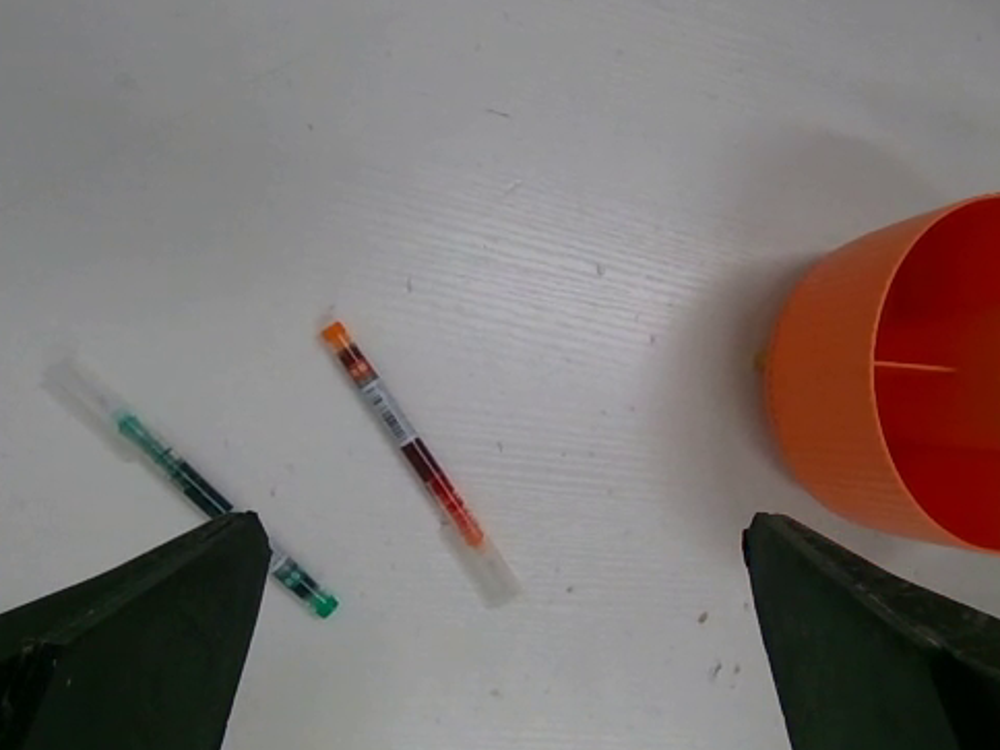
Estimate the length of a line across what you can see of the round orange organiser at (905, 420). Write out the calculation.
Actual span ≈ 14.6 cm
Opposite edges: (946, 206), (957, 543)
Apparent span = √((957 - 946)² + (543 - 206)²) = 337 px
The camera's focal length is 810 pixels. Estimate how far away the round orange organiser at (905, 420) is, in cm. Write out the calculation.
Distance from the camera = focal length · actual span / apparent span = 810 · 14.6 / 337 = 35.1 cm
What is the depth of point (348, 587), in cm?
34.1
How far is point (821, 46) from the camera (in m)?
0.405
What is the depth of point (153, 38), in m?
0.314
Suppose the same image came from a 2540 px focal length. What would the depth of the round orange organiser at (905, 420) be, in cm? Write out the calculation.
Distance from the camera = focal length · actual span / apparent span = 2540 · 14.6 / 337 = 110.0 cm
